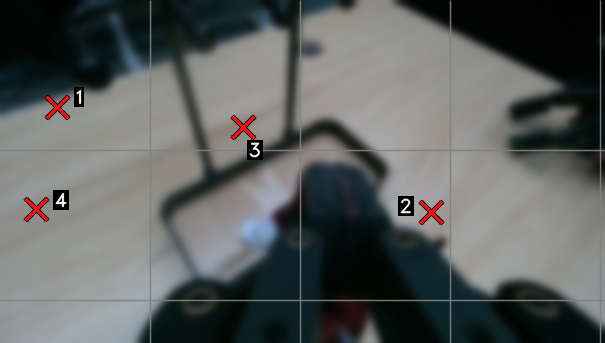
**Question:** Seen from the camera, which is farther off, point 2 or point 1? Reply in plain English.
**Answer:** Ranking point 2 and point 1 by depth, the farther comes out as point 1.

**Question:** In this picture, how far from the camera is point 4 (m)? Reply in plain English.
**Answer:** Along the camera's viewing axis, point 4 is 0.287 m out.

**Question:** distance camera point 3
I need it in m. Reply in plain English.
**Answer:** Point 3 appears at a camera distance of 0.368 m.

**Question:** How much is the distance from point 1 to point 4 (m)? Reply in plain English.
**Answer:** The estimated distance from point 4 to point 1 is 0.150 m.

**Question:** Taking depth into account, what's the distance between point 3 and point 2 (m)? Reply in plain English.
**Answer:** Point 3 and point 2 sit about 0.227 m from each other.

